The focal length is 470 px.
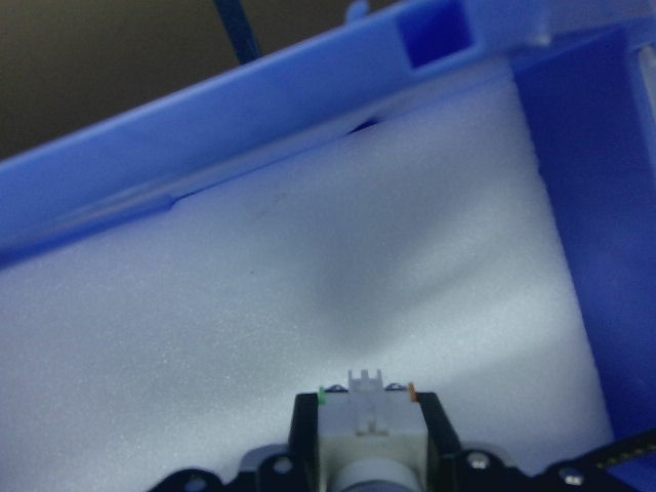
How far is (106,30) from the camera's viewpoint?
7.85 inches

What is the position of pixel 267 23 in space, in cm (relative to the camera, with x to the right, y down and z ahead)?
(-2.8, -9.5, 20.3)

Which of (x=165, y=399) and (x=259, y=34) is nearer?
(x=259, y=34)

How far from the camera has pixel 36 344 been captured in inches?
8.52

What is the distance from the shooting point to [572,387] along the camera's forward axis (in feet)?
0.765

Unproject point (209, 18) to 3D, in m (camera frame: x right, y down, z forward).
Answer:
(-0.052, -0.096, 0.200)

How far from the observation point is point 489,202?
0.215m

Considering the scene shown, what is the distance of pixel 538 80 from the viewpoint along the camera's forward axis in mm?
193

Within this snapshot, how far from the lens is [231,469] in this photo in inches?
9.03

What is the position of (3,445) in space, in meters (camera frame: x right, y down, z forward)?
(-0.157, 0.096, 0.224)

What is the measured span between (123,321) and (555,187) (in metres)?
0.203

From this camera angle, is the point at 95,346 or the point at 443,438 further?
the point at 95,346

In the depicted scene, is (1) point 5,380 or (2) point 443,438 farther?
(1) point 5,380

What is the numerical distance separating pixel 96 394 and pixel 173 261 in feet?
0.243

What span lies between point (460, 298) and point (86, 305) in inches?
6.76

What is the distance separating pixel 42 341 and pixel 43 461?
61 millimetres

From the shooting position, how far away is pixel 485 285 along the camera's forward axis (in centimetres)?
22.2

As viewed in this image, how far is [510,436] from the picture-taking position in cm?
23.6

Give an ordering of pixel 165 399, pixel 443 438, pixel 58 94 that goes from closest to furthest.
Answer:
1. pixel 443 438
2. pixel 58 94
3. pixel 165 399

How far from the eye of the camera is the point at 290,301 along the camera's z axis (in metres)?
0.219

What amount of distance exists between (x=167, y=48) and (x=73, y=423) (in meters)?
0.178

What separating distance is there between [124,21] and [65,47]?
28 millimetres

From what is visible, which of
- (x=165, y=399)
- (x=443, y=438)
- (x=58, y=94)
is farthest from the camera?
(x=165, y=399)
